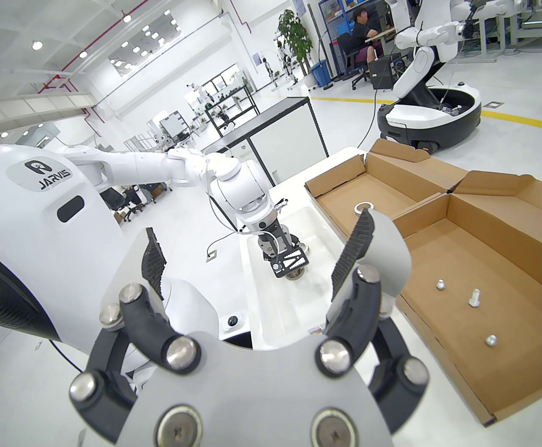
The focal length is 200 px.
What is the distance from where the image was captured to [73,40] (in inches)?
174.51

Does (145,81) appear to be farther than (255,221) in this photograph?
Yes

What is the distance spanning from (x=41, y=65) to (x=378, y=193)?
763.8cm

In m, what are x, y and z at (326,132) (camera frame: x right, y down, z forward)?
(0.997, -1.277, 3.019)

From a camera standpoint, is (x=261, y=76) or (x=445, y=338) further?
(x=261, y=76)

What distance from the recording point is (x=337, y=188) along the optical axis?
2.290 feet

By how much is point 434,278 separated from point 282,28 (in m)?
6.29

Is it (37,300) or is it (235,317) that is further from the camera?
(235,317)

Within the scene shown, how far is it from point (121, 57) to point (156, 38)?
1117 mm

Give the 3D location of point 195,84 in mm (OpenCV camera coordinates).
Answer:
(-1858, -3801, 5731)

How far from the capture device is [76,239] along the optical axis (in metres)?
0.33

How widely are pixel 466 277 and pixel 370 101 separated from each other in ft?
11.58

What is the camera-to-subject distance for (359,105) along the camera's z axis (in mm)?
3112

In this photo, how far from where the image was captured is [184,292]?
0.52 metres

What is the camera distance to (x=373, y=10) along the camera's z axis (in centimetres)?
321.3

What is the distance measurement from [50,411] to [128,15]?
7.58m

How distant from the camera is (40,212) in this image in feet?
0.93

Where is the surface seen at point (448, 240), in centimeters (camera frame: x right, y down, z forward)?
(38.6, 4.8, 39.0)

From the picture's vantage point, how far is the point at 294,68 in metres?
5.27

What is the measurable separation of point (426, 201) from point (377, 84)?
383.3cm

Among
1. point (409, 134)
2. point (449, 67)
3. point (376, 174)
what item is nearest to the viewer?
point (376, 174)

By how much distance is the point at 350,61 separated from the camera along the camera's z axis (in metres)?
3.89

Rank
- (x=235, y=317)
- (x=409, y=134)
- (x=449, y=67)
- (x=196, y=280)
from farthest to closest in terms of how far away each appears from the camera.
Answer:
(x=449, y=67)
(x=196, y=280)
(x=409, y=134)
(x=235, y=317)
